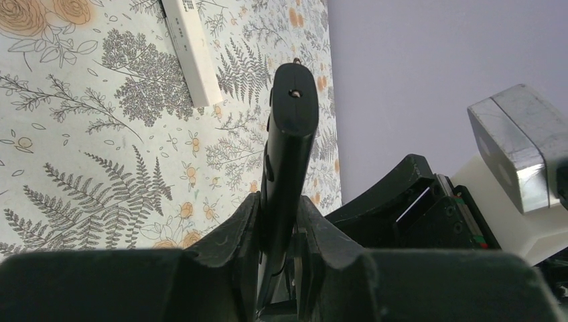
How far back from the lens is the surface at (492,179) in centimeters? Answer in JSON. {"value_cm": 14.5}
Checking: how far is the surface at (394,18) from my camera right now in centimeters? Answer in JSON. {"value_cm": 75.6}
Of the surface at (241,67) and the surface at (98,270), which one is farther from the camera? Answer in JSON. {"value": "surface at (241,67)"}
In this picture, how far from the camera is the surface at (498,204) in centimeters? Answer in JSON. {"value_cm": 13.8}
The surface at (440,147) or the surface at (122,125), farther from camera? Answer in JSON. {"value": "surface at (440,147)"}
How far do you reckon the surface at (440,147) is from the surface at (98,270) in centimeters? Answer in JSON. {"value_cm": 83.9}
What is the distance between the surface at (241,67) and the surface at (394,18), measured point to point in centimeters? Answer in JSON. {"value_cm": 53.8}
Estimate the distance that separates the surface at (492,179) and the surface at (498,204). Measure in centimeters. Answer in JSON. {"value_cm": 1.4}
